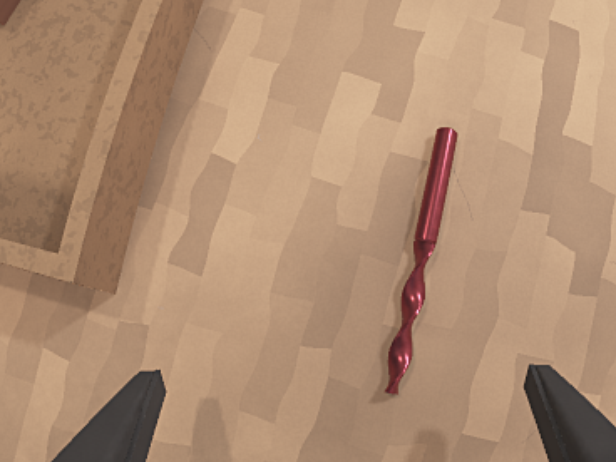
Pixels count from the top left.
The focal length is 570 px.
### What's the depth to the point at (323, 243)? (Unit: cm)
15.7 centimeters

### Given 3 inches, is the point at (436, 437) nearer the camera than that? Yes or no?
no

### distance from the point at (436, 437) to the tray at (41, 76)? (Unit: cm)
16.2 centimeters

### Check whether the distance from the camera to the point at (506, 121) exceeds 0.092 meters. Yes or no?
yes

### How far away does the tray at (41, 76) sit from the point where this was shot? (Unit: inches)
6.6 inches

